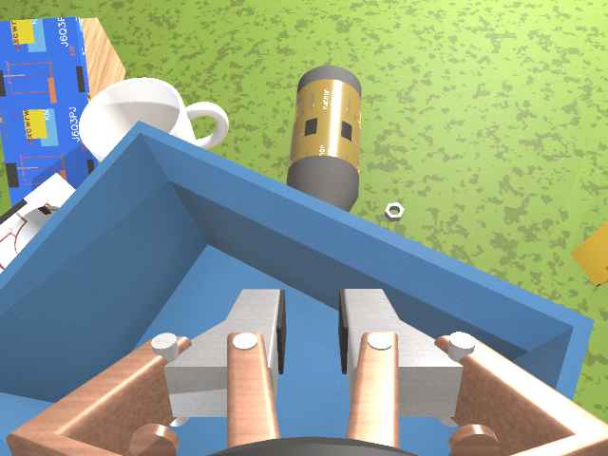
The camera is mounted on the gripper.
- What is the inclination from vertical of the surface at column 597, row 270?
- 0°
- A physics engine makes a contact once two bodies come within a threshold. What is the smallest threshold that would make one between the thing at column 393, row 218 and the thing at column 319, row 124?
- 25 mm
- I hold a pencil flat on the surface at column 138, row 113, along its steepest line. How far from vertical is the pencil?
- 5°
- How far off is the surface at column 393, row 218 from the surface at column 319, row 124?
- 90 mm
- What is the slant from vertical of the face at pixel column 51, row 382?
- 0°
